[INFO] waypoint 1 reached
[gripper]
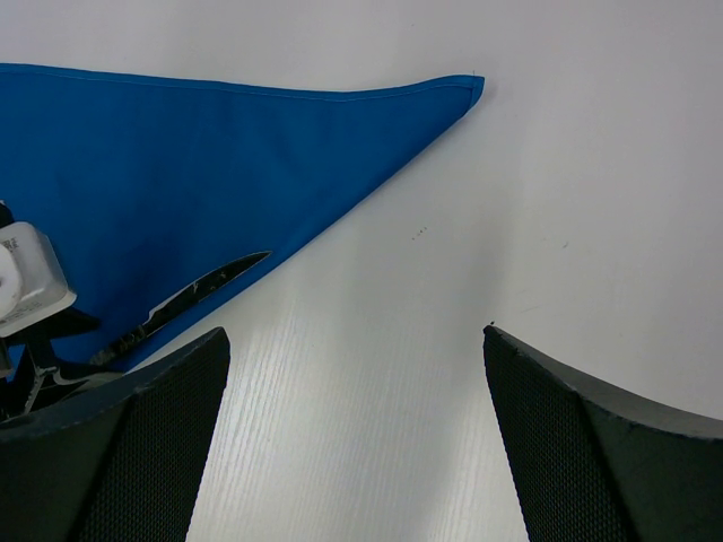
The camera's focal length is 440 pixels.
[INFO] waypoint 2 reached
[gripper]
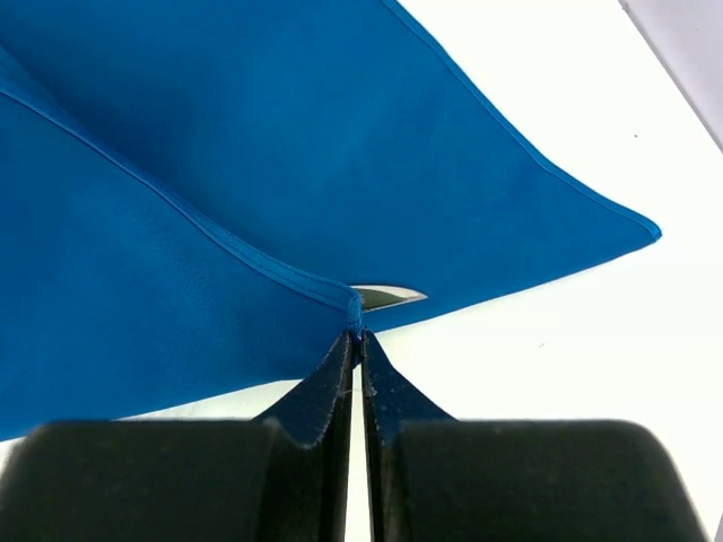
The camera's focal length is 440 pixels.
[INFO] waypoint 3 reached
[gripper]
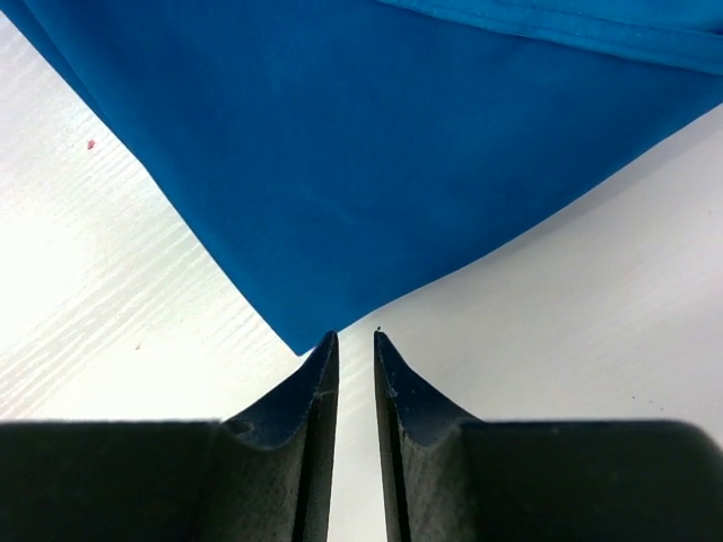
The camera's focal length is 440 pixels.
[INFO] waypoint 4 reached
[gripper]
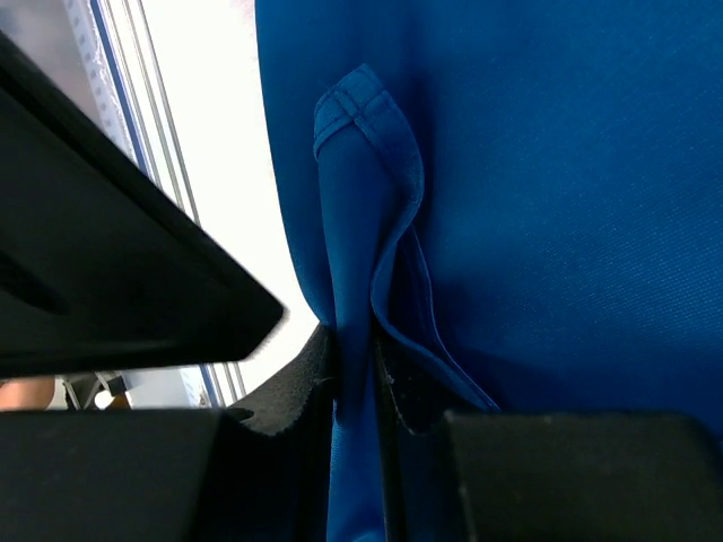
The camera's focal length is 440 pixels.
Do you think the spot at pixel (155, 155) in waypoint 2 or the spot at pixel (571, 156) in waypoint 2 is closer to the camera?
The spot at pixel (155, 155) in waypoint 2.
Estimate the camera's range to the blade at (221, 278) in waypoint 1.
35.0 cm.
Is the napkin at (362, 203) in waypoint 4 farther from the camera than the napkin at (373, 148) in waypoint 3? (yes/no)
No.
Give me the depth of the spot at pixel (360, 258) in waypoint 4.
11.9 cm.
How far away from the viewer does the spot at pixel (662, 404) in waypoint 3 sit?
18.8 cm.
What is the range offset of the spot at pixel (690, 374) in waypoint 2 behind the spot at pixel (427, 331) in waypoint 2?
12.4 cm.
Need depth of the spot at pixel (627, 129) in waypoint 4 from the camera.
8.1 cm.
